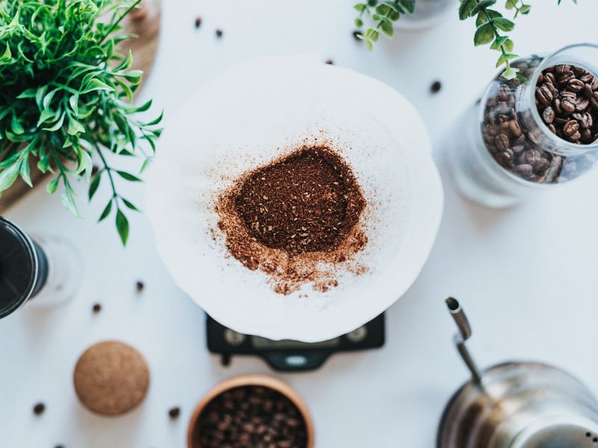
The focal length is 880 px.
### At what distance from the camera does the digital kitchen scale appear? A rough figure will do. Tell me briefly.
It's about 60 cm away.

